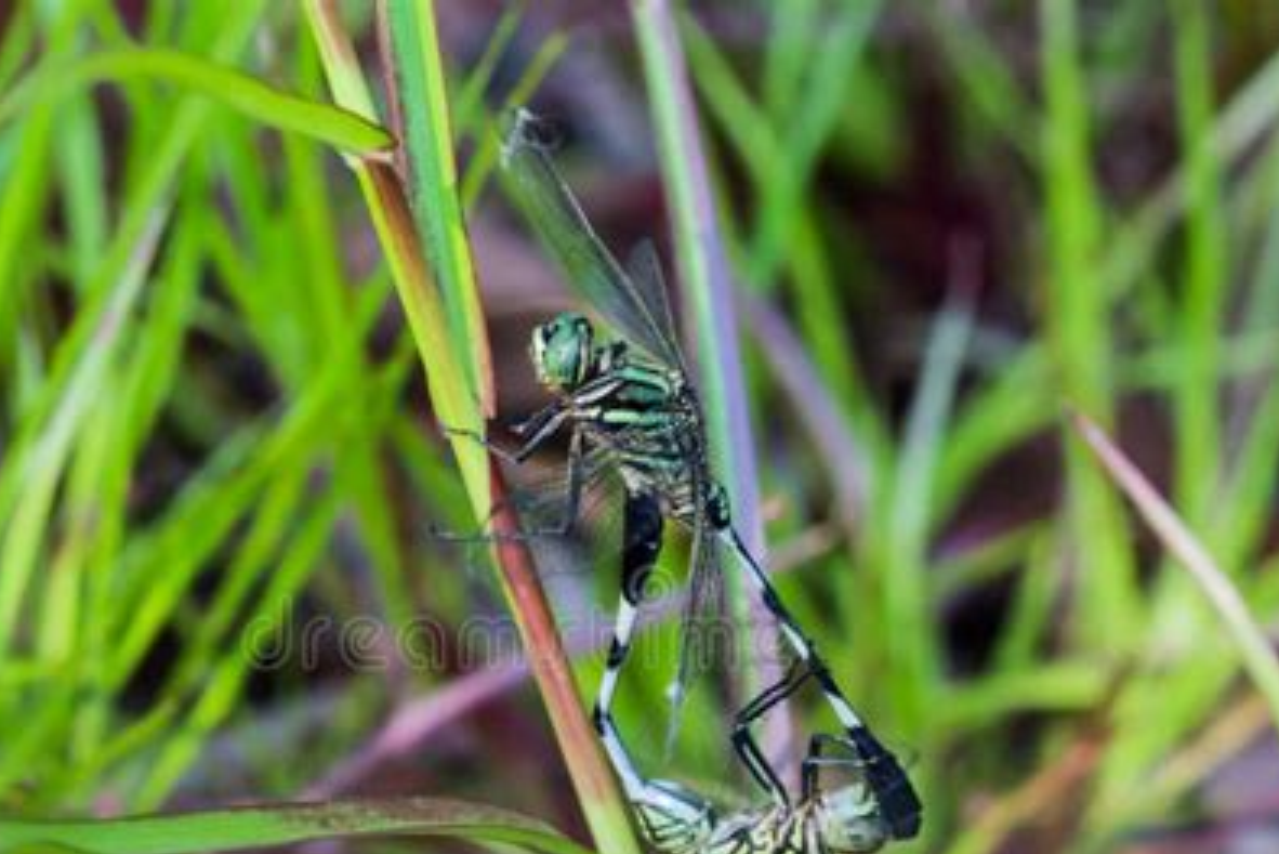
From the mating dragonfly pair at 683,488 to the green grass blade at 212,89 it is 70 mm.
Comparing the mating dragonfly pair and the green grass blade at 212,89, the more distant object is the mating dragonfly pair.
